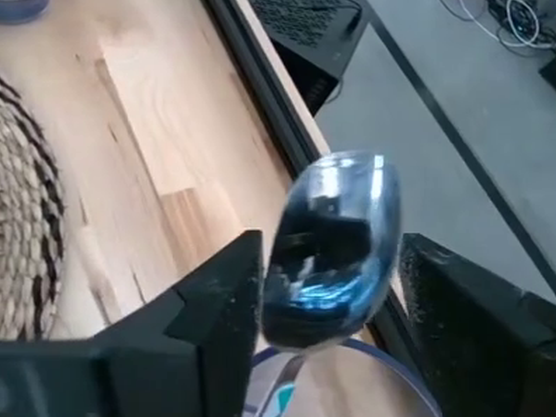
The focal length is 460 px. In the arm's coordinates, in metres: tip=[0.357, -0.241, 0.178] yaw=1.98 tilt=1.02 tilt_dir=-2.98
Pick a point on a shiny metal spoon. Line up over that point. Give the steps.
Shiny metal spoon: pixel (333, 257)
Going straight down, the gripper lands at: (335, 251)
Gap right in the image: about 0.000 m
Gap up in the image: about -0.001 m
Image right, in the arm's axes = (cos(yaw), sin(yaw)) = (cos(1.98), sin(1.98)) = (-0.398, 0.917)
Image up, in the arm's axes = (-sin(yaw), cos(yaw)) = (-0.917, -0.398)
Move = gap right * image right + gap up * image up = 0.000 * (-0.398, 0.917) + (-0.001) * (-0.917, -0.398) = (0.001, 0.000) m
Target = tip + move = (0.357, -0.241) + (0.001, 0.000) = (0.358, -0.241) m
Distance to move = sqrt(0.001^2 + 0.000^2) = 0.001 m
Lined up before moving (within 0.02 m)? 0.001 < 0.02, so yes
